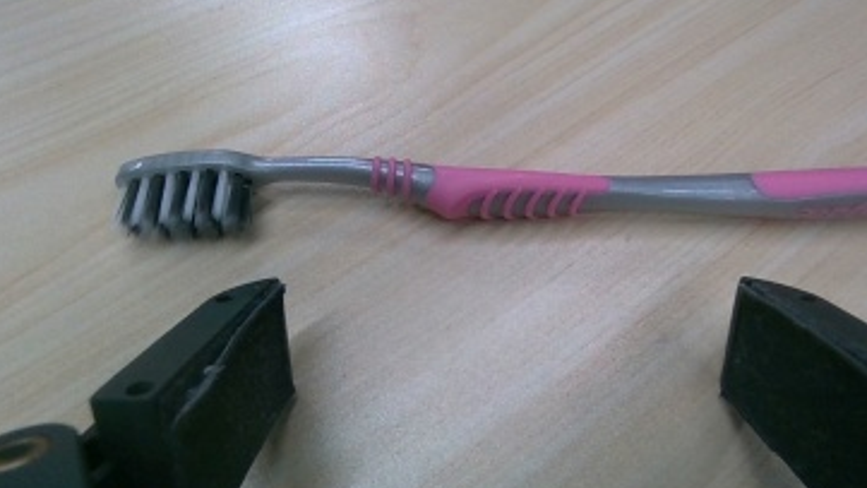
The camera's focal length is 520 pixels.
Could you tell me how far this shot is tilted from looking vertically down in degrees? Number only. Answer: 31
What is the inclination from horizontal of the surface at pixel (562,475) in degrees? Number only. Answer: 0
